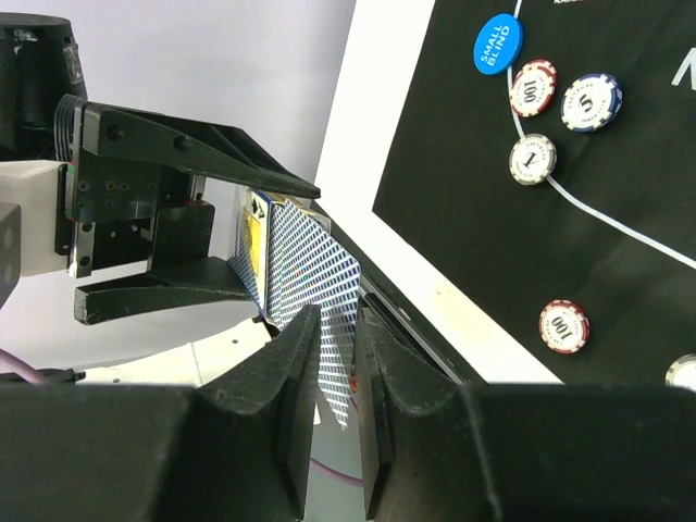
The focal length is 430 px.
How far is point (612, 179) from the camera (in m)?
0.31
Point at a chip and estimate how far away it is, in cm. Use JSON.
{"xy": [563, 323], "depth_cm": 33.7}
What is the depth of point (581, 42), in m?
0.32
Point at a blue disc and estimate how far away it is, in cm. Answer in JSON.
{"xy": [498, 40], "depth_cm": 37.7}
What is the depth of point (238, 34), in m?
0.58
